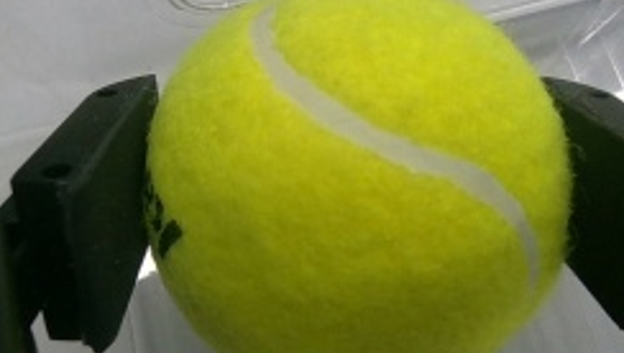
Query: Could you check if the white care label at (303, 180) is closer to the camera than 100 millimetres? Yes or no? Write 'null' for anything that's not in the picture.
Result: null
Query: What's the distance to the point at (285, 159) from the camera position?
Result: 72 millimetres
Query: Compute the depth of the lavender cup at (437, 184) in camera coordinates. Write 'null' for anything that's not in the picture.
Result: null
